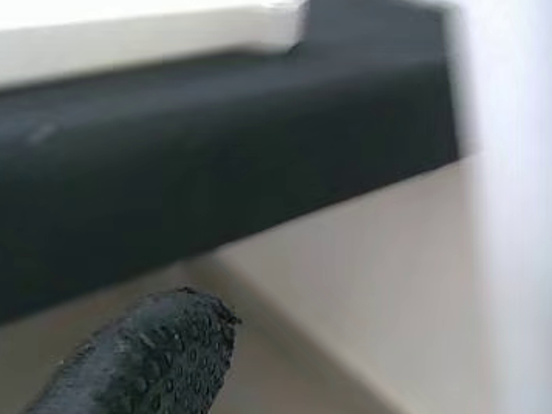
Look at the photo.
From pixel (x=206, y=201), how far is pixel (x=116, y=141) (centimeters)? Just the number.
6.6
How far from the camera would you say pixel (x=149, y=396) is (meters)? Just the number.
0.072
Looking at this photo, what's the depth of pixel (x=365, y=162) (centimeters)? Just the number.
46.3
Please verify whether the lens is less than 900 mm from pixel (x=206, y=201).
yes
